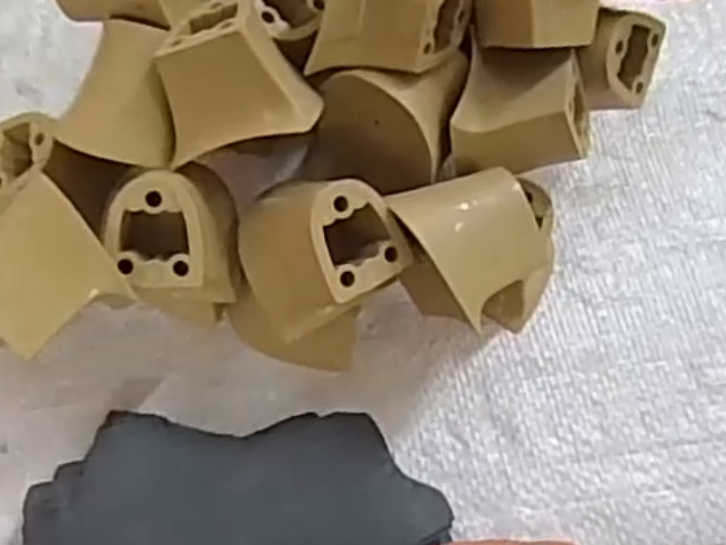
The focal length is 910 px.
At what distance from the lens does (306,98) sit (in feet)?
0.88

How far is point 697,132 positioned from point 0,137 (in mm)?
258

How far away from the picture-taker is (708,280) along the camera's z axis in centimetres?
34.1

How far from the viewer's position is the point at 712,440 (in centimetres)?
31.8

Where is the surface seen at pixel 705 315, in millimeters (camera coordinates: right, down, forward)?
(120, 15, 335)

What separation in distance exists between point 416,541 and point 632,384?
0.319 feet

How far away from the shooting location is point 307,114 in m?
0.26

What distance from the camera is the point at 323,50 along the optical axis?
0.876 feet

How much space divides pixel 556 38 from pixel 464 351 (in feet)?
0.36

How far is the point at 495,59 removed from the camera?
29.1cm

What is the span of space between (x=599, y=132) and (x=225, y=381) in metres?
0.17

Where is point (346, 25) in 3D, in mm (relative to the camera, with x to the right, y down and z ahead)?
(-5, -71, 263)

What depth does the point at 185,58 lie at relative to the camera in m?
0.26

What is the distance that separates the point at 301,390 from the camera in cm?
30.7

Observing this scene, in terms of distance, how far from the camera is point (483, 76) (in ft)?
0.94

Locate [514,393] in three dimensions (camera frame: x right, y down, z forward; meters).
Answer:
(0.051, 0.041, 0.316)
